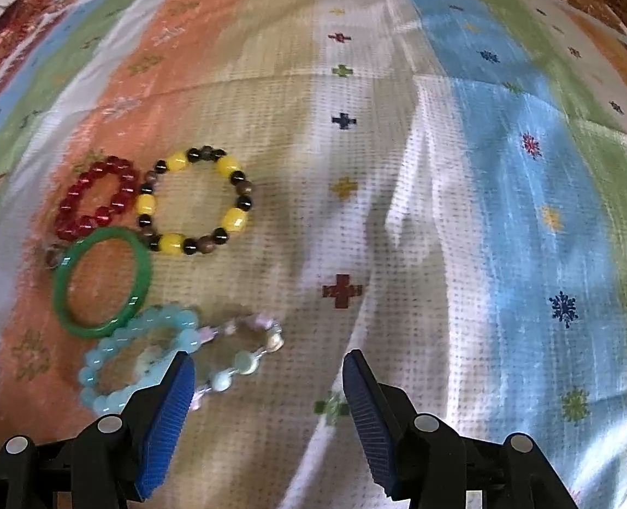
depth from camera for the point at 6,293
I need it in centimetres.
16.9 cm
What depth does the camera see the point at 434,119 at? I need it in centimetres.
20.8 cm
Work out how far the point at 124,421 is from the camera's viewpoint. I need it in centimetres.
6.7 cm
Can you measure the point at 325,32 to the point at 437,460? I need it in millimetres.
321 mm
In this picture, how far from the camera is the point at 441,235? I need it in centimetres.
17.4 cm
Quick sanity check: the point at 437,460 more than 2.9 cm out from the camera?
Yes
